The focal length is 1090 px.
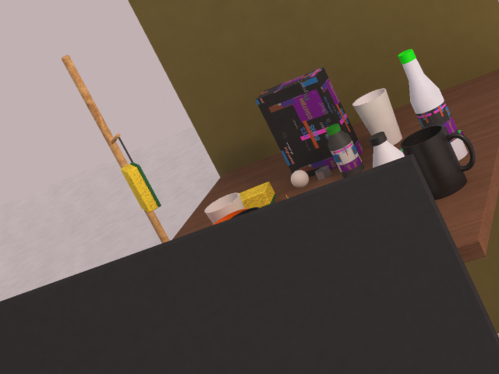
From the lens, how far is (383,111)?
2356mm

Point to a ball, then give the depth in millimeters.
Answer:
[299,178], 2389 millimeters

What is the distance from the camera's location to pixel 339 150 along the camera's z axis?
2300 millimetres

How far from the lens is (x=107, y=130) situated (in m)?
2.03

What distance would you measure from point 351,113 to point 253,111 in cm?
25.4

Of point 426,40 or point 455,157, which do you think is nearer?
point 455,157

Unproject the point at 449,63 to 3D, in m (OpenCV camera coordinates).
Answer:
(0.473, -0.292, 2.568)

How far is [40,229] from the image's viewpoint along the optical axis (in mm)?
6600

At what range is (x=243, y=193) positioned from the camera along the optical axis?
8.010 feet

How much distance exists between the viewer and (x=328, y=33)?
262.3 centimetres

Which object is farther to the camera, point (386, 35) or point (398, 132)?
point (386, 35)

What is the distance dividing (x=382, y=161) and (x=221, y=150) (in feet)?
3.27

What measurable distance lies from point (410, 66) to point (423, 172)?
0.762 feet

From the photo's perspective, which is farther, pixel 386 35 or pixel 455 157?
pixel 386 35

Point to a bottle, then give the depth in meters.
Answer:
[344,151], 2.299 meters

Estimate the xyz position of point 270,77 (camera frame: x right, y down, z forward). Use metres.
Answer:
(0.052, -0.274, 2.713)

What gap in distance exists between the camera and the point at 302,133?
2418 mm

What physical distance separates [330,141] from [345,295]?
0.74m

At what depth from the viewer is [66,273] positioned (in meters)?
5.38
